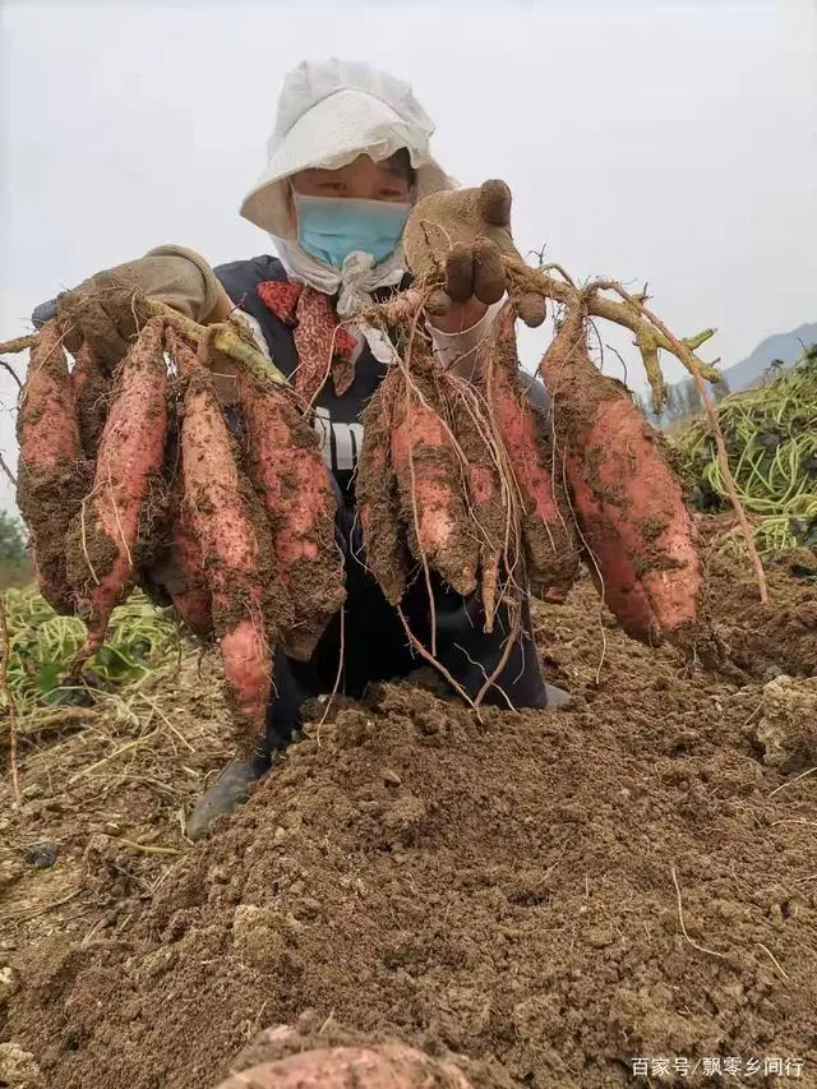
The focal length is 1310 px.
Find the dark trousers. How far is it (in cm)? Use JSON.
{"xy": [393, 647], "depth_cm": 145.9}
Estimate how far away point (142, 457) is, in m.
1.166
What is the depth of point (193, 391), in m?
1.189
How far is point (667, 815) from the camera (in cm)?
113.6
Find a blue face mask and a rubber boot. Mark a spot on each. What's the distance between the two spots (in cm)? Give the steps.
Blue face mask: at (349, 227), depth ≈ 141.7 cm
Rubber boot: at (227, 793), depth ≈ 130.3 cm
Gap across the image ≈ 60.2 cm
Depth gap = 141.7 - 130.3 = 11.4 cm
Total distance = √(gap across the image² + depth gap²) = √(60.2² + 11.4²) = 61.3 cm
